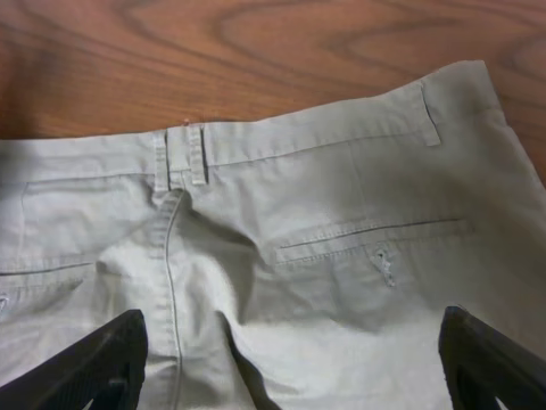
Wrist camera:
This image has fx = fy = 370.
> Which side edge, right or left, would the waistband seen at (451, 95) leave the frame through if it took the shortest horizontal path out?
right
> Camera's-eye view: which sideways move, left or right, would carry the gripper clear of the waistband seen at (451, 95)?
left
